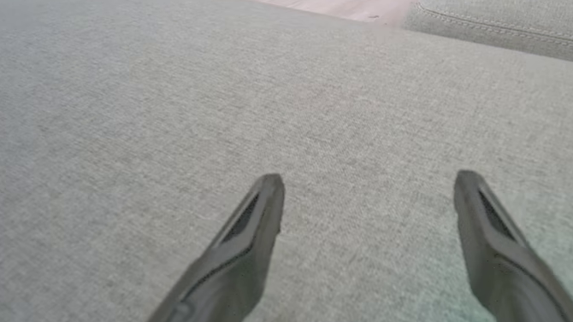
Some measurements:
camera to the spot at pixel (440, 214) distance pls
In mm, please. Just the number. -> 128
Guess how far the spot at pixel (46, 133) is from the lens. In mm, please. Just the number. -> 193
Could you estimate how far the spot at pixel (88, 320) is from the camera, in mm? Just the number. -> 119
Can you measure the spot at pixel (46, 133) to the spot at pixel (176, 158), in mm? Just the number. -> 64
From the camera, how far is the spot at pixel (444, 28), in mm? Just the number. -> 422
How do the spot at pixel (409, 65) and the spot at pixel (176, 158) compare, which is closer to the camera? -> spot at pixel (176, 158)
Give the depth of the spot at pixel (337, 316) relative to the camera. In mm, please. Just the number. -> 107
